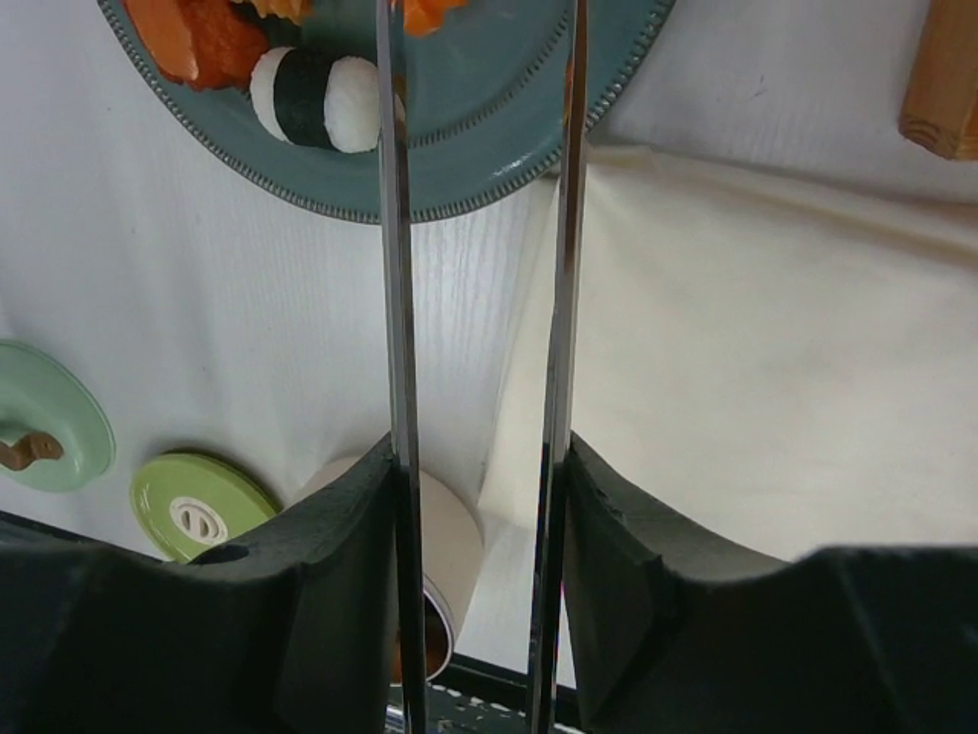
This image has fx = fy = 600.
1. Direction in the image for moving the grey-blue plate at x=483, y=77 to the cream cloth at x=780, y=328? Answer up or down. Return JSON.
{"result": "down"}
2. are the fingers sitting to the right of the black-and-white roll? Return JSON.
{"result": true}
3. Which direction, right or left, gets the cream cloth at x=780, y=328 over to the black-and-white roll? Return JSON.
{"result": "left"}
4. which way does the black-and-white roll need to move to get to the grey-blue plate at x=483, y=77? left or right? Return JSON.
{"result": "right"}
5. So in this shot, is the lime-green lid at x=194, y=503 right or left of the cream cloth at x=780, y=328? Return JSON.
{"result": "left"}
